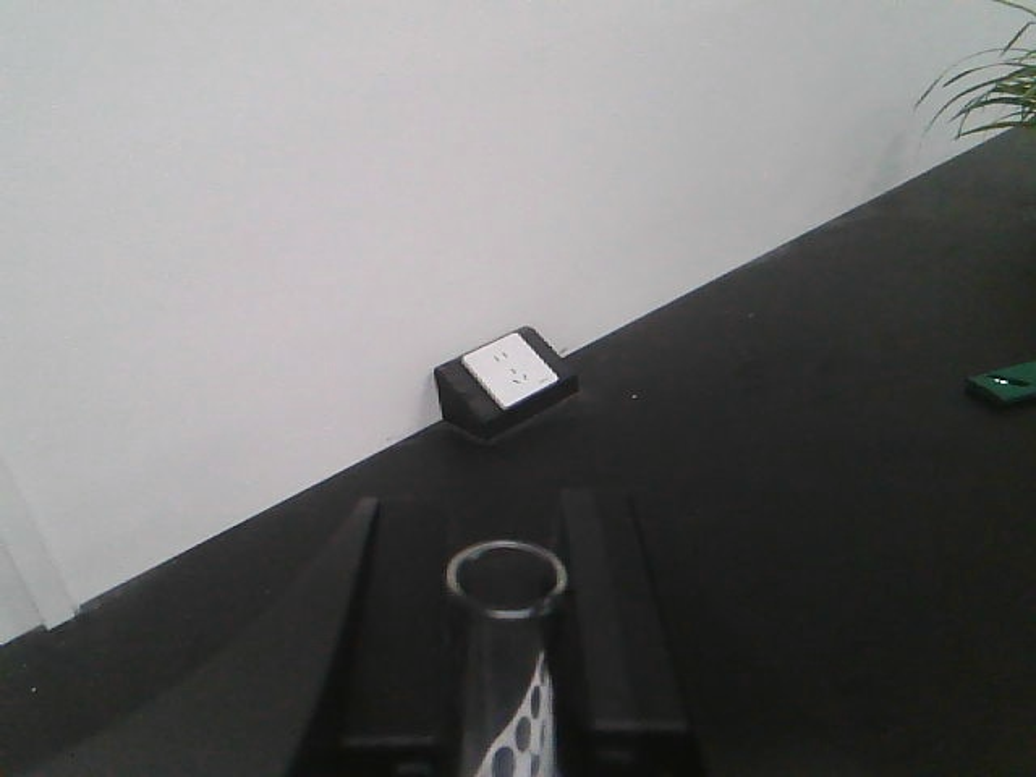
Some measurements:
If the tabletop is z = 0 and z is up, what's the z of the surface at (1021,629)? Approx. 0.000 m
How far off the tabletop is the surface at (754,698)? Approx. 0.026 m
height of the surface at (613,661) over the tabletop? Approx. 0.374 m
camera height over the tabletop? Approx. 0.441 m
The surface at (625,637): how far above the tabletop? Approx. 0.373 m
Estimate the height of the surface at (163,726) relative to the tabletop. Approx. 0.388 m
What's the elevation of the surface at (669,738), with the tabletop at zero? Approx. 0.373 m
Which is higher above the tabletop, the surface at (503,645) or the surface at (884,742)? The surface at (503,645)
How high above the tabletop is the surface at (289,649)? Approx. 0.384 m
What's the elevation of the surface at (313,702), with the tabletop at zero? Approx. 0.387 m
